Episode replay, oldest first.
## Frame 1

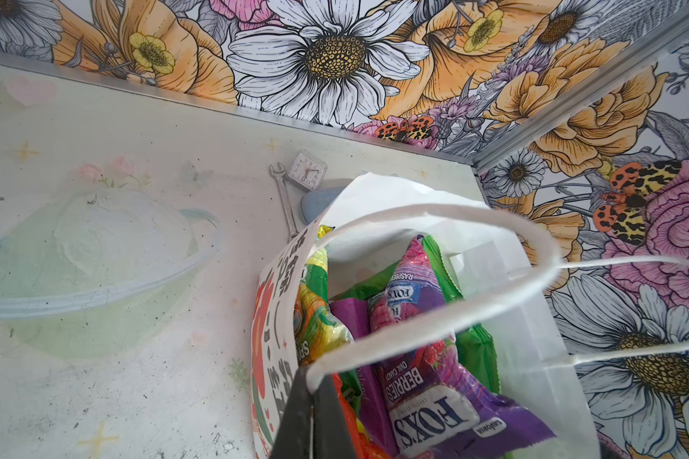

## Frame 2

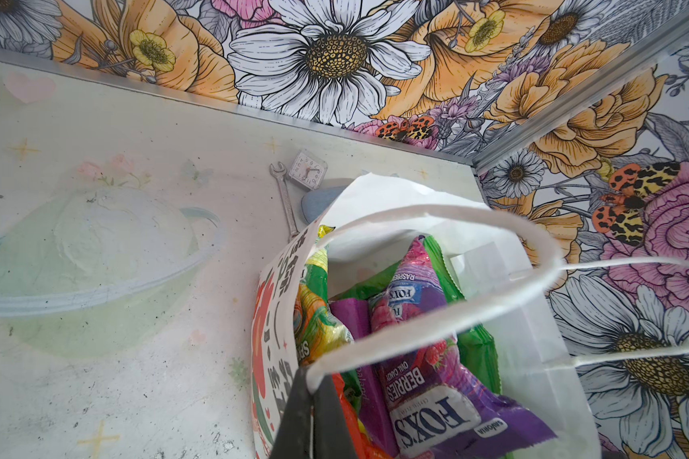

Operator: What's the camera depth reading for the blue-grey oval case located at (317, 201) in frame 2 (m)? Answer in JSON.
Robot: {"result_m": 0.445}
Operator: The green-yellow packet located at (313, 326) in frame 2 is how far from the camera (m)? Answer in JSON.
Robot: {"result_m": 0.203}
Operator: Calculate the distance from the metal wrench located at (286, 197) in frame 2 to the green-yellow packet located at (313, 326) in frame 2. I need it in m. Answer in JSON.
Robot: {"result_m": 0.286}
